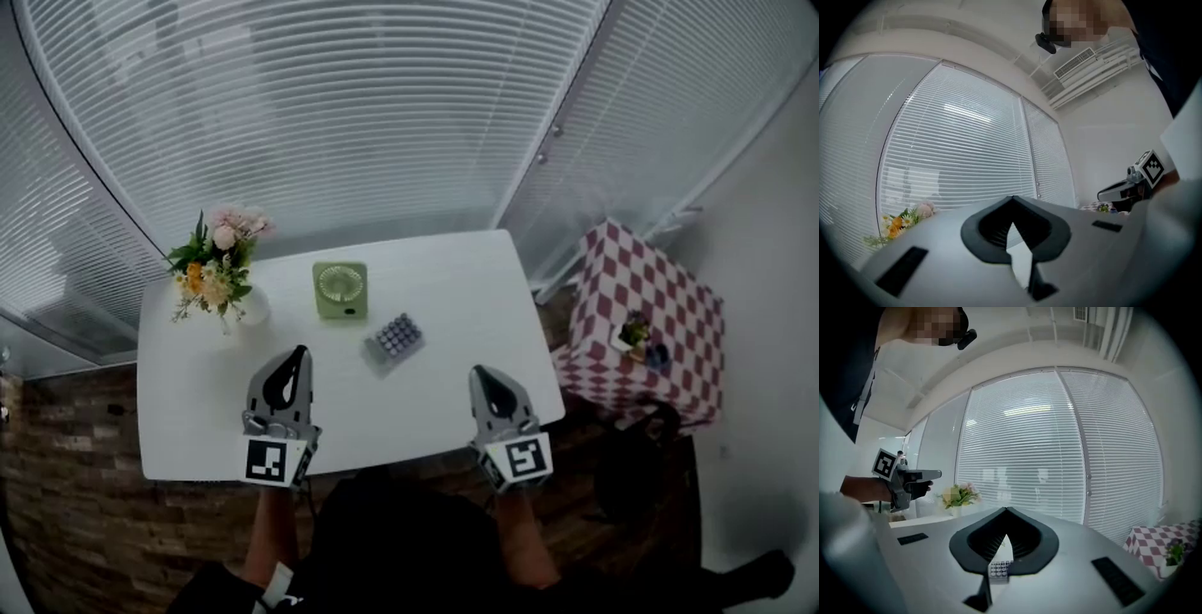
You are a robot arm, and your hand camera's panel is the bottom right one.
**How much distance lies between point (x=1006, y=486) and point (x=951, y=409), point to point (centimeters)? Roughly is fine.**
126

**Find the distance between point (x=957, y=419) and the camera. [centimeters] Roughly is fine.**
93

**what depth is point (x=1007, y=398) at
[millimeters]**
764

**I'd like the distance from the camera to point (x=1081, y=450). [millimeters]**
516

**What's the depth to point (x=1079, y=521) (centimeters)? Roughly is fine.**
45

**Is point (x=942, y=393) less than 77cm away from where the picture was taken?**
No

